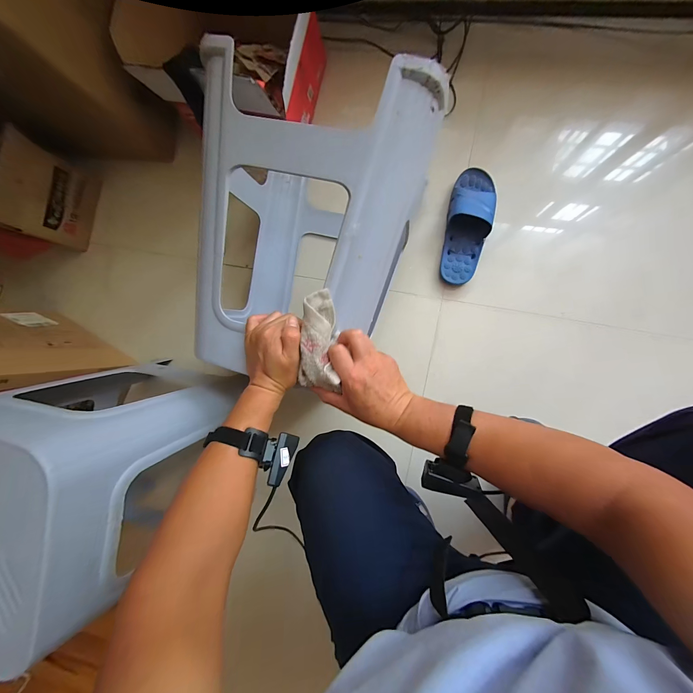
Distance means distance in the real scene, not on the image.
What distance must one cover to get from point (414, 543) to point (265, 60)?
1.109 metres

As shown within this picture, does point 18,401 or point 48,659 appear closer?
point 18,401

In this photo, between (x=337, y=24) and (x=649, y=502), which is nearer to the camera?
(x=649, y=502)

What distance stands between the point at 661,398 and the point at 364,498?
70.3 centimetres

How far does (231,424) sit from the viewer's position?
0.382 m

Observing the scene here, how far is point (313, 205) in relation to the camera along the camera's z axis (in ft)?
2.641

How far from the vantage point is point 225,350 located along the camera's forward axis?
1.604 feet

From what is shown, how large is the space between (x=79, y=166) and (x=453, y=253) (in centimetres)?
110.3

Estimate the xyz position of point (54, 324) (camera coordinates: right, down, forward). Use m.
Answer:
(-0.841, -0.063, 0.844)

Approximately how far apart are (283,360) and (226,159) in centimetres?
32.6

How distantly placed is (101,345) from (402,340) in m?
0.875

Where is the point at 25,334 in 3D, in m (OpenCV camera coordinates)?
(-0.800, -0.029, 0.731)

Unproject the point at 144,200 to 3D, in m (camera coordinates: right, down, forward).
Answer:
(-0.613, -0.445, 0.892)

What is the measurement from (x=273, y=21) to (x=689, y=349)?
1.244 meters

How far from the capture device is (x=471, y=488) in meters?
0.361

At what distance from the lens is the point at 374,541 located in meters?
0.404

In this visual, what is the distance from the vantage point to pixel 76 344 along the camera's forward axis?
801 mm

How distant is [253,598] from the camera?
0.623m

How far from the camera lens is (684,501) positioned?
229 millimetres

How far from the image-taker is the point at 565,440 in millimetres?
294

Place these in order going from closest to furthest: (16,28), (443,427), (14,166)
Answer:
(443,427)
(16,28)
(14,166)

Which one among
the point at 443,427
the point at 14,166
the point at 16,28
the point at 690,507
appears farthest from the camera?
the point at 14,166

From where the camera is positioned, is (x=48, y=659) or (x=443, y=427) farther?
(x=48, y=659)
